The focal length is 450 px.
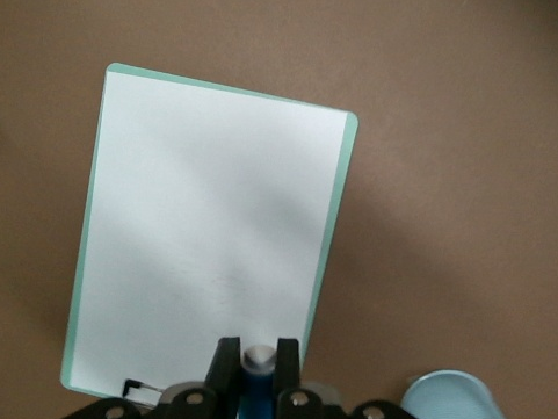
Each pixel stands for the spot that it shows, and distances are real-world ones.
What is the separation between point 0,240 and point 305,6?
13.74 inches

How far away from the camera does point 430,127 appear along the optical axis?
0.371 m

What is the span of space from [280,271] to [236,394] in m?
0.253

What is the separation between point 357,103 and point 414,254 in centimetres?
13.8

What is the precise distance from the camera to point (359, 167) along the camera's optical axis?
38.1cm

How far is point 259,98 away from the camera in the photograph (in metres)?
0.381

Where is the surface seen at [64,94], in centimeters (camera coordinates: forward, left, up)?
(39.8, 18.9, 10.2)

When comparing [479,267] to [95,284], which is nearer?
[479,267]

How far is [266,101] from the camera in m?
0.380

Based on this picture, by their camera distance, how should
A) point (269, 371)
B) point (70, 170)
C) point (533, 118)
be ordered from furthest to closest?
point (70, 170) > point (533, 118) > point (269, 371)

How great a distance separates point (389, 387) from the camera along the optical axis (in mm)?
405

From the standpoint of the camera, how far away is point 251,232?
1.303 ft

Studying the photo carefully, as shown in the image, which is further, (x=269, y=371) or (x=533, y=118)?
(x=533, y=118)

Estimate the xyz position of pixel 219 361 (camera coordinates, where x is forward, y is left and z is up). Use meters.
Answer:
(0.142, 0.018, -0.048)

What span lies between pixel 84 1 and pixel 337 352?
37.9 centimetres

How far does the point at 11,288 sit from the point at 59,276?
0.051 meters

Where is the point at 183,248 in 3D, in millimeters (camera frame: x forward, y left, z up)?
(405, 85, -35)

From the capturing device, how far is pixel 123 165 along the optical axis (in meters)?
0.401

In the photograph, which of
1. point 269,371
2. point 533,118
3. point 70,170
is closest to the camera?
point 269,371

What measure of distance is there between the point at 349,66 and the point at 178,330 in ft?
0.916

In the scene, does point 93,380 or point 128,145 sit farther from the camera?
point 93,380

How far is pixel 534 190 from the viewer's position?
370 millimetres

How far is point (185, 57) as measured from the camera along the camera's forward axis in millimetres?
383
